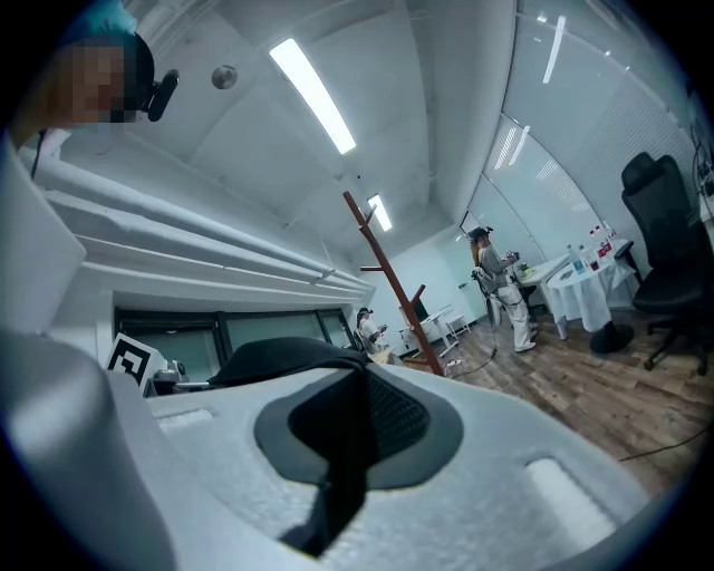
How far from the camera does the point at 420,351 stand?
410.5 centimetres

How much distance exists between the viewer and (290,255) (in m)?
1.607

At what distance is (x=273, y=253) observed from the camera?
4.675 ft

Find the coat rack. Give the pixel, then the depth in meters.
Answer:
(391, 280), 0.656 meters

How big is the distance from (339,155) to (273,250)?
1.864m

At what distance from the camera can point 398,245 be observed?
16.062ft

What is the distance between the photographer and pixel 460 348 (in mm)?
3008

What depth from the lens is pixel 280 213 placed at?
272.4cm

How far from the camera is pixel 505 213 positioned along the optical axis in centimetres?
221.0

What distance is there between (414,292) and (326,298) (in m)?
2.635

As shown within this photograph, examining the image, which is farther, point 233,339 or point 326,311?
point 326,311

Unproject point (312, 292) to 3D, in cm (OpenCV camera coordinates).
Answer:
(-75.4, 16.9, 268.3)

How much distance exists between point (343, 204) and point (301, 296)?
209.5 cm

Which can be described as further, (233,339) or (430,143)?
(430,143)

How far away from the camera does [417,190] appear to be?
388.0cm

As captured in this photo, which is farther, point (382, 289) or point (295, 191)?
point (382, 289)

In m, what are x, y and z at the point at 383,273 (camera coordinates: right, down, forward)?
(0.715, -0.257, 4.973)

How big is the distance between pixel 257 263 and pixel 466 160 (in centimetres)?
365.6
